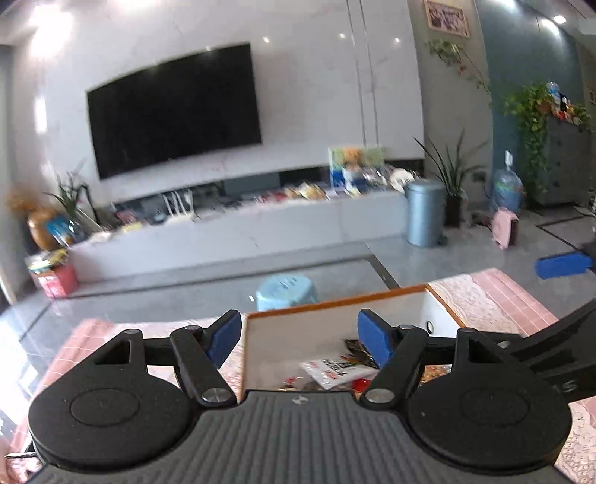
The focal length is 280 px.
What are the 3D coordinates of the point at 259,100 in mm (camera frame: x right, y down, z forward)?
(-267, -955, 1582)

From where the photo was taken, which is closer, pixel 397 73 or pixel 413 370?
pixel 413 370

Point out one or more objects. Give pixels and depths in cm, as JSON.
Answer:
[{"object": "pink tablecloth", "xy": [503, 298], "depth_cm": 49.4}]

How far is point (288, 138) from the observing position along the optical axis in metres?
1.715

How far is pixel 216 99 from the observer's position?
1461mm

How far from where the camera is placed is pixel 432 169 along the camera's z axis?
1.901 m

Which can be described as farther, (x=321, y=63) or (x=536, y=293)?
(x=321, y=63)

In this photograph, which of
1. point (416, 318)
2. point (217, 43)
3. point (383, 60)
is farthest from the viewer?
point (383, 60)

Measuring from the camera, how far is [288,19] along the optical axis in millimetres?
1355

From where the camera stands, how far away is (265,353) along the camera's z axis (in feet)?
1.391

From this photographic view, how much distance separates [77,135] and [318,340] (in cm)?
222.5

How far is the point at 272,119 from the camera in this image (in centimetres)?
164.7

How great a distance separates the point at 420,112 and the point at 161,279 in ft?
7.017

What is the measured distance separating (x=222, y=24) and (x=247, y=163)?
102.2 centimetres

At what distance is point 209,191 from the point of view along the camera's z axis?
179.6 cm

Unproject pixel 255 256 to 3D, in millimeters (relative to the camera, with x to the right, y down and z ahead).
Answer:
(-289, 44, 1753)

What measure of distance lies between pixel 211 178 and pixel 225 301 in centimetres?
87.7

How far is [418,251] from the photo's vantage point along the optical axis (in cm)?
157.4
